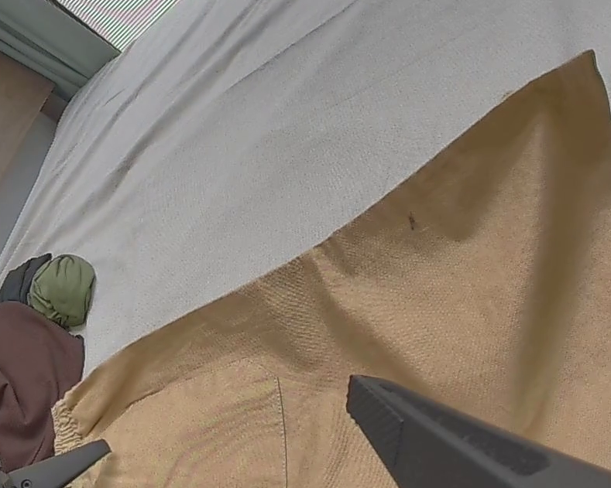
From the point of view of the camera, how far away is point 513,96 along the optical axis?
7.80 inches

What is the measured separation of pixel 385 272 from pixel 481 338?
67 millimetres

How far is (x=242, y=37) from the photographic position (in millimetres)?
546

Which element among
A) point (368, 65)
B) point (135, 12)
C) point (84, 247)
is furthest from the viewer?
point (135, 12)

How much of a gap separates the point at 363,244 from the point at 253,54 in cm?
37.0

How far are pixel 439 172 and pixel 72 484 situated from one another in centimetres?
33.6

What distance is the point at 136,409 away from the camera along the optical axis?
0.944ft

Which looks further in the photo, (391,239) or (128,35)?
(128,35)

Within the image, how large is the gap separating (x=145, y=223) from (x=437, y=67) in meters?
0.364

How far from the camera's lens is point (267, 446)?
23.7 centimetres

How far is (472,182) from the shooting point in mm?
217

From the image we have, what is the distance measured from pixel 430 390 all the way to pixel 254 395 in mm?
113

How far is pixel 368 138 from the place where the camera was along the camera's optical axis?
324mm

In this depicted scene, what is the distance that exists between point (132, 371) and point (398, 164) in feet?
0.850

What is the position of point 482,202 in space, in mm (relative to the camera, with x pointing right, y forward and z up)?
(94, 216, 19)

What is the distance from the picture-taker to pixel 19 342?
1.405 feet

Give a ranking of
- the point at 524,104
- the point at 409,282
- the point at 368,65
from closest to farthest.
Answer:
the point at 524,104 → the point at 409,282 → the point at 368,65

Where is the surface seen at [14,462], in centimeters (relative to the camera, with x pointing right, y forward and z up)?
(-29.6, 34.3, -26.2)

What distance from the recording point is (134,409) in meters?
0.289

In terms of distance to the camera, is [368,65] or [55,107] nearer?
[368,65]

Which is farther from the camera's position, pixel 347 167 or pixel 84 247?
pixel 84 247

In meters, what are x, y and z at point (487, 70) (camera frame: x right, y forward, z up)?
(0.140, 0.282, 0.118)

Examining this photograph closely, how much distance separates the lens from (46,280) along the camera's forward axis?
46.4 centimetres
